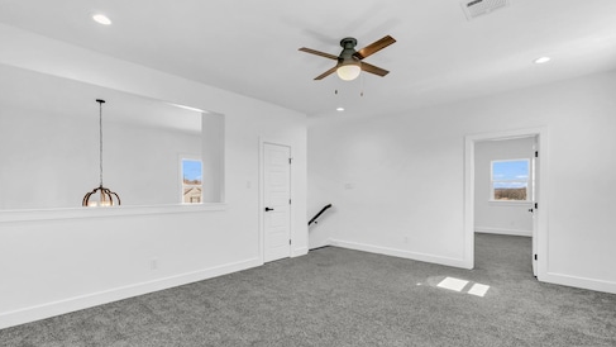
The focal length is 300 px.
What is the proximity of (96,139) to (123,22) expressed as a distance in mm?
4753

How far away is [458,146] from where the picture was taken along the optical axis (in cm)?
496

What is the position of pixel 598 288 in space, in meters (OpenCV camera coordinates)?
(3.56, 1.41, 3.62)

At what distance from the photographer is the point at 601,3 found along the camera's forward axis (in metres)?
2.43

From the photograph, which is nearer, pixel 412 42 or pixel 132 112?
pixel 412 42

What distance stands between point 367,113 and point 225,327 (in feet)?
14.9

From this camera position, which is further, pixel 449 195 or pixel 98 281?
pixel 449 195

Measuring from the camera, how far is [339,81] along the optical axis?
415 cm

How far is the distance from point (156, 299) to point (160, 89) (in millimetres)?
2521

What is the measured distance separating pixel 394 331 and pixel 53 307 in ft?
10.7

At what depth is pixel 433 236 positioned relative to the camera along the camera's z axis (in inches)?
202

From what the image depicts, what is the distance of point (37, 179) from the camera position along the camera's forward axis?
5.79 meters

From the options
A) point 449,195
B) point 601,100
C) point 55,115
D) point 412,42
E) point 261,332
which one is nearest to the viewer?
point 261,332

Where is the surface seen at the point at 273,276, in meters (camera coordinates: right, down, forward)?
(-0.48, 1.48, 4.21)

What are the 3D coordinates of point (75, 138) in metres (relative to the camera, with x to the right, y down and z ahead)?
(-4.76, -0.69, 6.23)

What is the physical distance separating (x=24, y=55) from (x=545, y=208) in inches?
242

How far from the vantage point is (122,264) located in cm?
339

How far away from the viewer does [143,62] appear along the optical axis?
358cm

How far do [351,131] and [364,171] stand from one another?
93cm

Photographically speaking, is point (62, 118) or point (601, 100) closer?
point (601, 100)

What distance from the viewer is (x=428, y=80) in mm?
4091

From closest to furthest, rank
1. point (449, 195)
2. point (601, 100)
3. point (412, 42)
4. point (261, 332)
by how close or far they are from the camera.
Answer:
point (261, 332) < point (412, 42) < point (601, 100) < point (449, 195)

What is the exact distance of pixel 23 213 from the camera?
279 centimetres
